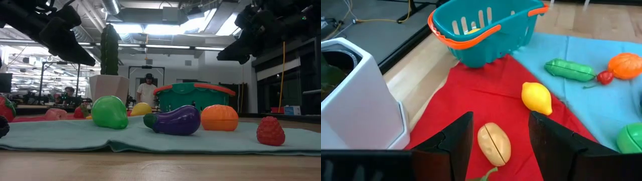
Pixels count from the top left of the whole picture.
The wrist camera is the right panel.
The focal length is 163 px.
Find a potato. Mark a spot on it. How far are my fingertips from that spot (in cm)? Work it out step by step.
Where the fingertips would meet: at (498, 120), depth ≈ 11.0 cm
Potato: at (493, 143), depth ≈ 19.7 cm
Ahead = object depth - fingertip depth = 19.7 - 11.0 = 8.7 cm
Right of the fingertips ≈ 0.3 cm
Down from the fingertips ≈ 4.3 cm
Total distance = √(ahead² + right² + down²) = √(8.7² + 0.3² + 4.3²) = 9.7 cm
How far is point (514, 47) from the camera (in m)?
0.363
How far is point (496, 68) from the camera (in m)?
0.342
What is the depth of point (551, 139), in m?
0.072
